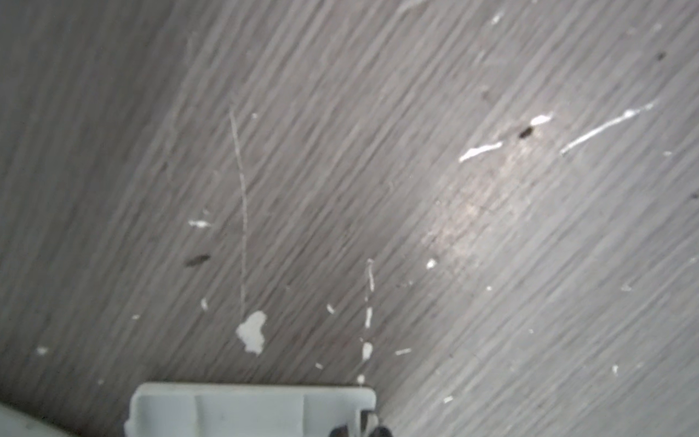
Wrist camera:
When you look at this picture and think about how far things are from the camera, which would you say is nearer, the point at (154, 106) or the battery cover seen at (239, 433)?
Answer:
The point at (154, 106).
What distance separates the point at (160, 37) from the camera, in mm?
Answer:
About 70 mm.
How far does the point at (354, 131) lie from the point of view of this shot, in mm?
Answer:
About 76 mm.
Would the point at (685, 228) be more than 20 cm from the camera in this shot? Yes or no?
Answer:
No.
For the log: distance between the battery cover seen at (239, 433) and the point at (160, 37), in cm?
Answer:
About 8.7 cm.
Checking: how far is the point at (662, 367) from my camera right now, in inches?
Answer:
About 3.8 in.
